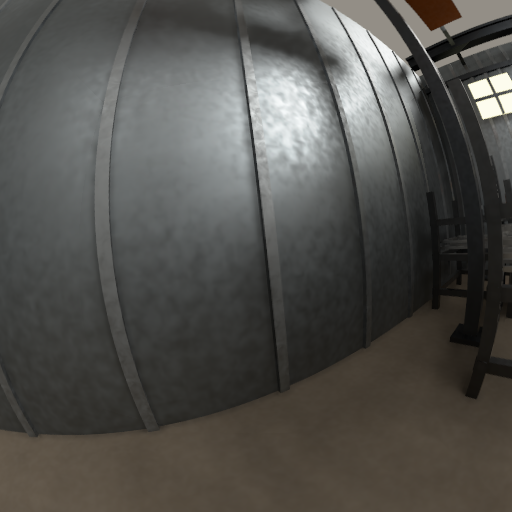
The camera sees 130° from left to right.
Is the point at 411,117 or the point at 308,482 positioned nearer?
the point at 308,482

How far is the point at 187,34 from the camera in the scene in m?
0.841

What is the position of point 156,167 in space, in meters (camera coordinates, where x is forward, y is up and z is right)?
(0.834, 0.370, -0.416)

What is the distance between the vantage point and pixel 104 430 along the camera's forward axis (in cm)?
67.7

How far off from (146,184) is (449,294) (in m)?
2.490

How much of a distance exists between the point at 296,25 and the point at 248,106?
1.323 m

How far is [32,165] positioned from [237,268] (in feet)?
3.508

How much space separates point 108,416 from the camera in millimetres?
699

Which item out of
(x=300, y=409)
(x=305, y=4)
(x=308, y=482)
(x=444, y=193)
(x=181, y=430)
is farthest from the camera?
(x=444, y=193)

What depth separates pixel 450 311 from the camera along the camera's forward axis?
1.550m

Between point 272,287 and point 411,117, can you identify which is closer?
point 272,287

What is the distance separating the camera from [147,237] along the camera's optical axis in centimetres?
82.5

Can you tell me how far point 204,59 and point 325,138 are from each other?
882 millimetres

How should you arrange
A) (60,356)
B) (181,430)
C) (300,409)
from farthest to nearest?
(300,409) → (181,430) → (60,356)

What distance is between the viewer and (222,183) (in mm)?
964

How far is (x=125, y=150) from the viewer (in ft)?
2.524

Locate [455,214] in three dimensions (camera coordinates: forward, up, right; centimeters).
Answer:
(215.9, 55.6, 267.2)

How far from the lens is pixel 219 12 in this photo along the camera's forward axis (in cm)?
91.6

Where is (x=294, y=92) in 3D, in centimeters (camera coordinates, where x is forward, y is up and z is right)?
(116.0, 103.8, 24.4)

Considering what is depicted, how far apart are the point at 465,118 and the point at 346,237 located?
96.6cm

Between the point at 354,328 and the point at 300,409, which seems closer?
the point at 300,409

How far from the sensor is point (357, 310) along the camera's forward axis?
1363mm

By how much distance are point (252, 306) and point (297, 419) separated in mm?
587
